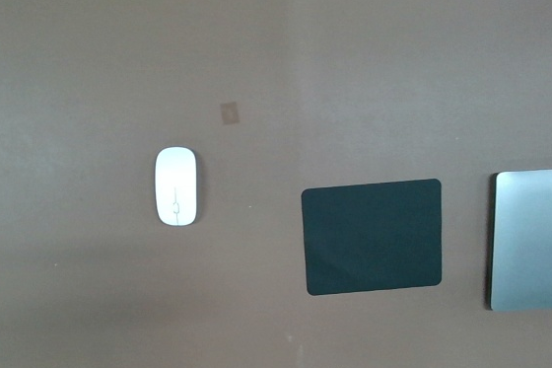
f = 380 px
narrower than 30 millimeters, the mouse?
No.
